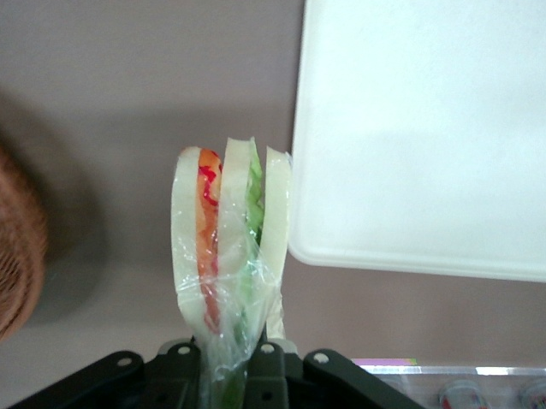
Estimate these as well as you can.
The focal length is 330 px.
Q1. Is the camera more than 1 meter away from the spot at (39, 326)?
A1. No

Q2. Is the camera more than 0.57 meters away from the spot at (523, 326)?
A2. No

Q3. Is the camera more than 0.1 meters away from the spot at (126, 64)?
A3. Yes

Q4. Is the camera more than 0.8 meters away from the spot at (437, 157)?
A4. No

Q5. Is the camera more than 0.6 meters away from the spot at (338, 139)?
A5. No

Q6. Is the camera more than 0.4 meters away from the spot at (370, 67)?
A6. No

